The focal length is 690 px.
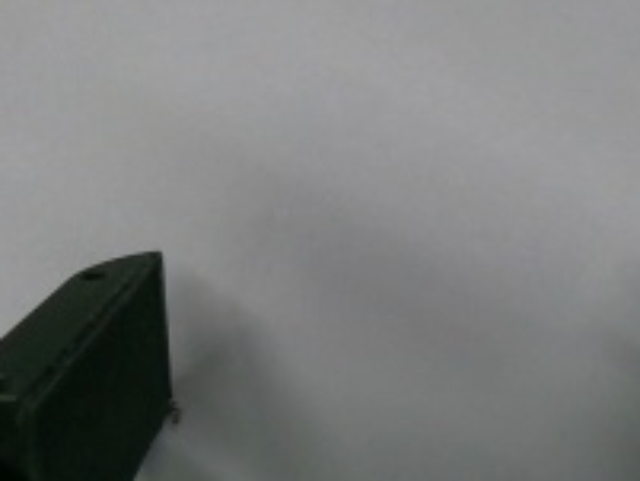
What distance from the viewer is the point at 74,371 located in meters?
0.070

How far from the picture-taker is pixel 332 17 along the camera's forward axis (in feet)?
0.461

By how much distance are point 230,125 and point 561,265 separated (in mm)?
65

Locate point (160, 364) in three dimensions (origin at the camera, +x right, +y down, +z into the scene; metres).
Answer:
(-0.022, 0.017, 0.097)

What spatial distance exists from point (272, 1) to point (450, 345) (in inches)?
3.13

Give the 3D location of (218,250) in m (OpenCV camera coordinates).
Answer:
(-0.017, 0.002, 0.119)

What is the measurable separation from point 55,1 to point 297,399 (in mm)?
97

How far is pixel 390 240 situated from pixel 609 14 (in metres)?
0.069

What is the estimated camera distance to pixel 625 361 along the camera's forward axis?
0.110 metres

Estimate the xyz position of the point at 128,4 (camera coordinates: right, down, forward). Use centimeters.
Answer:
(-3.9, -4.8, 14.4)

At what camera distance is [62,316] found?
0.248 ft

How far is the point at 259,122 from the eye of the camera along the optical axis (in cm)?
12.9

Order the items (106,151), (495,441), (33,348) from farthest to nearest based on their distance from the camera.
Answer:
(106,151)
(495,441)
(33,348)

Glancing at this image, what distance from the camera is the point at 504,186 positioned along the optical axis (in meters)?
0.123

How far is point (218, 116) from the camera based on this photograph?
131 mm

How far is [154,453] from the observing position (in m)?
0.109

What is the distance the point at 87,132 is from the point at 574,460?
102mm

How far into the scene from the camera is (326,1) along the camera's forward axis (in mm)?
143

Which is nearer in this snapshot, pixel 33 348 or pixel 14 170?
pixel 33 348

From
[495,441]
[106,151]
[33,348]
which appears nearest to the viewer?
[33,348]

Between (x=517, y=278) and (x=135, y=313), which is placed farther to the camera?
(x=517, y=278)

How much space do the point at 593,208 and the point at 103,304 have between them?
0.085m

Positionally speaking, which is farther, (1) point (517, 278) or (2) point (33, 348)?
(1) point (517, 278)
